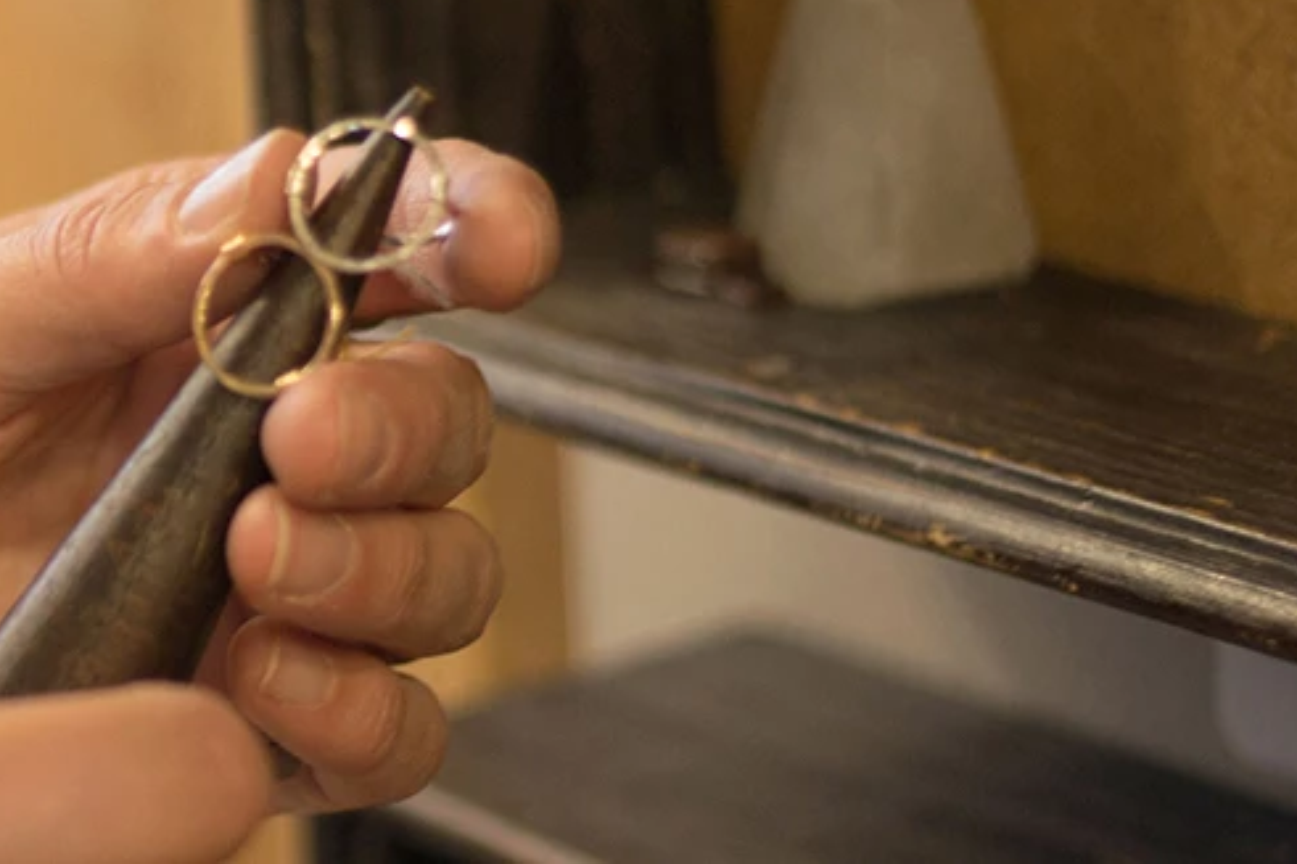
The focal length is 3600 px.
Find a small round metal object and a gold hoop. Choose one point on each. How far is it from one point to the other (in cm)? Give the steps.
Small round metal object: pixel (207, 299), depth ≈ 44.5 cm
Gold hoop: pixel (307, 188), depth ≈ 44.6 cm
Difference in the image plane ≈ 1.8 cm
Depth difference = 44.6 - 44.5 = 0.1 cm
Straight-line distance = √(difference in the image plane² + depth difference²) = √(1.8² + 0.1²) = 1.8 cm
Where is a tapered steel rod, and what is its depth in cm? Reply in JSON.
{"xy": [183, 482], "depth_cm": 43.4}
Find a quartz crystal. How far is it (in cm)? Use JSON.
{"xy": [883, 136], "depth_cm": 52.6}
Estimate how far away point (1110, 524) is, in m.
0.434
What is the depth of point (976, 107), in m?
0.526
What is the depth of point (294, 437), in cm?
43.5
